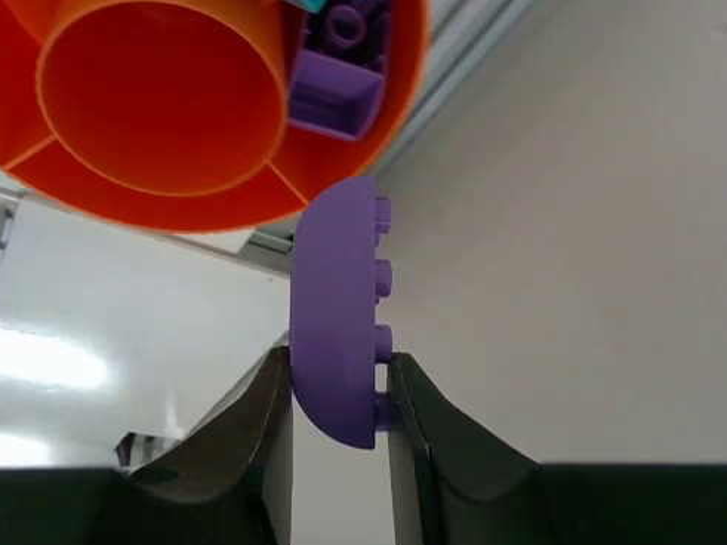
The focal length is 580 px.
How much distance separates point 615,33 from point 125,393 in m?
0.439

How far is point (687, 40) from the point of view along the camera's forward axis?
22.6 cm

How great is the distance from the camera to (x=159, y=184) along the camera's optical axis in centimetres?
17.2

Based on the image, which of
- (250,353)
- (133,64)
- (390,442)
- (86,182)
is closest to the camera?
(390,442)

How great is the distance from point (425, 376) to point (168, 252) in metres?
0.275

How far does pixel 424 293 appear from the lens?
0.326 meters

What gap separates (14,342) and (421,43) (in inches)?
14.99

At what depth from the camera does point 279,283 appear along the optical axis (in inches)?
15.59

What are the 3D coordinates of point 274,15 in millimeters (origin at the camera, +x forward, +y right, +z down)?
(155, -24, -69)

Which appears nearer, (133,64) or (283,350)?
(283,350)

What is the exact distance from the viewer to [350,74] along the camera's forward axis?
0.189 m

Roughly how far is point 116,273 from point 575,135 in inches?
11.04

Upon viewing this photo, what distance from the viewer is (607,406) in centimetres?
21.6

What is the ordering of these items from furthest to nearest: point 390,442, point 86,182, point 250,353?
point 250,353 → point 86,182 → point 390,442

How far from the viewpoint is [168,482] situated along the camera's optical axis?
2.71 inches

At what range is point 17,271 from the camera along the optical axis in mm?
354

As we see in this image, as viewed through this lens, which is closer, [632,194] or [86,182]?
[86,182]

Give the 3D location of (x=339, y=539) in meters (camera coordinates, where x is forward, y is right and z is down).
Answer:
(0.333, -0.014, 0.154)

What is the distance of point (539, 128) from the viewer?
280 mm

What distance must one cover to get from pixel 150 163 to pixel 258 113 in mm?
36

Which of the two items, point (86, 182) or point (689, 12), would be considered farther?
point (689, 12)

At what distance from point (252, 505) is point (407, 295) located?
0.888 ft

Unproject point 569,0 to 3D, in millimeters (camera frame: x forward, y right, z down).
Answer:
(279, 98, -130)
